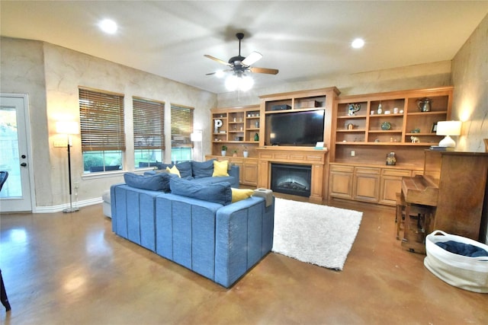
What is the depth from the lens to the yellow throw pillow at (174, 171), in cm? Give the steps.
Edge pixels: (165, 169), (180, 174)
Physical size across the line of sight ≈ 35.0 cm
Apparent size = √((180 − 165)² + (174 − 169)²) = 16 px
Focal length ≈ 210 px
Depth = focal length × physical size / apparent size = 210 × 35.0 / 16 = 459.4 cm
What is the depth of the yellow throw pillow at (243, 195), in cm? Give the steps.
Edge pixels: (231, 193), (253, 193)
Physical size across the line of sight ≈ 24.4 cm
Apparent size = 253 − 231 = 22 px
Depth = focal length × physical size / apparent size = 210 × 24.4 / 22 = 232.9 cm
